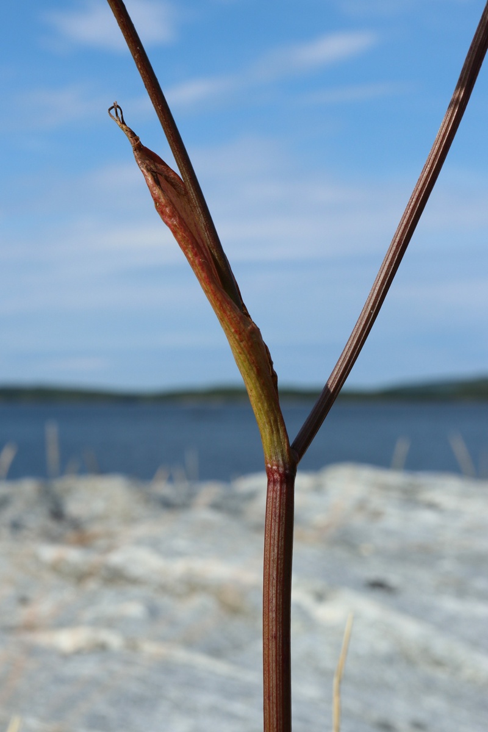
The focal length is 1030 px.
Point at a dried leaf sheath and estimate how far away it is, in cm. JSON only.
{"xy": [217, 296], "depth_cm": 12.8}
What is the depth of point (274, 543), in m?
0.128
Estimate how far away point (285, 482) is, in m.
0.128
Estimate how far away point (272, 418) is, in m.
0.129
